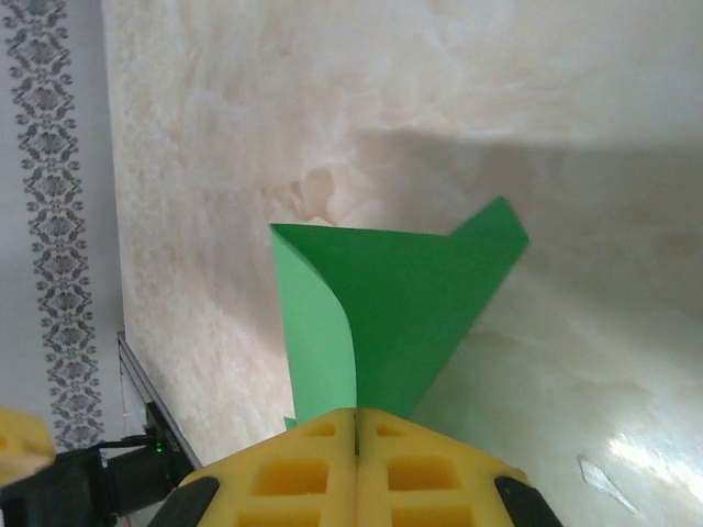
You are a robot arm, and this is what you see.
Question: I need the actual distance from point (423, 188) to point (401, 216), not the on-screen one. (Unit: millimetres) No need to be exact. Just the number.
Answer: 15

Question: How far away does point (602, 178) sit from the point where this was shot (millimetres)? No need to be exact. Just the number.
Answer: 110

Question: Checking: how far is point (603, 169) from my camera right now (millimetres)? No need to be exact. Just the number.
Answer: 109

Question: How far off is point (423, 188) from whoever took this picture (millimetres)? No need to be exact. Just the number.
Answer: 158

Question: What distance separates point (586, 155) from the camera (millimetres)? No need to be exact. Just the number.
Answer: 112

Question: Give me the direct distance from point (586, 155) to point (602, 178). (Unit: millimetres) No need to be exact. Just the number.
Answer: 8

